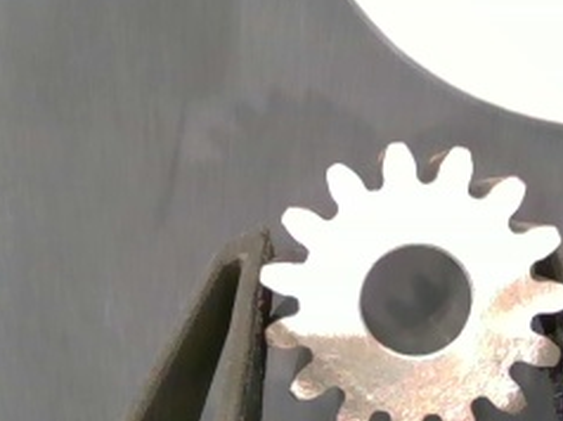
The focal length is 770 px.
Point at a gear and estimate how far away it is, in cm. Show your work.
Position in the image: (393, 218)
Edge pixels: (398, 144), (431, 414)
Size in pixels = sqrt((431 - 398)**2 + (414 - 144)**2) = 272 px
True size ~ 3.6 cm
Distance = focal length * true size / size in pixels = 770 * 3.6 / 272 = 10.2 cm
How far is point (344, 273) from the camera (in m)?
0.102
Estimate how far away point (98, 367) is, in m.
0.170
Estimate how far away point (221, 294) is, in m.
0.105
